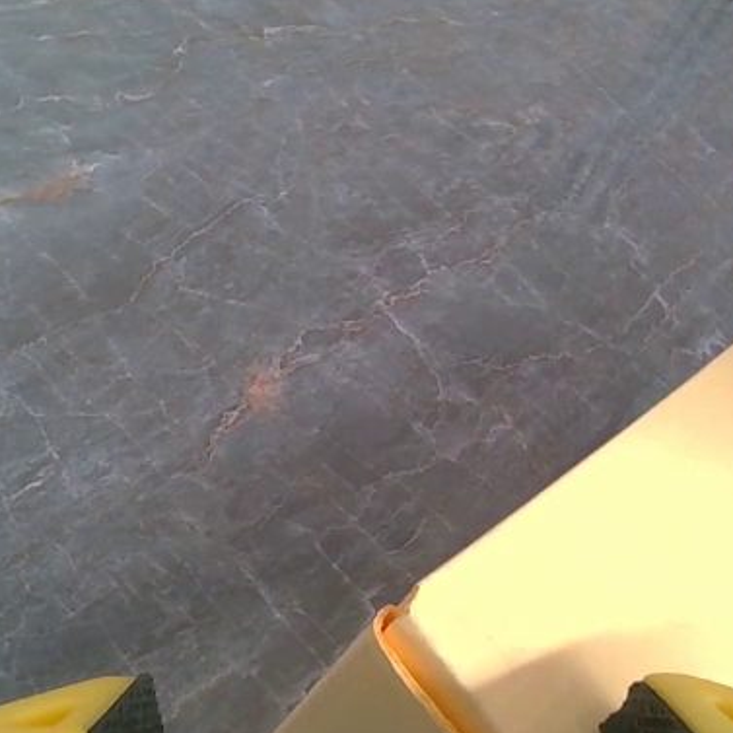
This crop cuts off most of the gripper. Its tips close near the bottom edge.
The paper box seen at x=681, y=527 — left of the gripper or not?
No.
What is the forward (approach-axis) distance from the jaw tips to the paper box seen at x=681, y=527? No need to be exact.
3 cm.
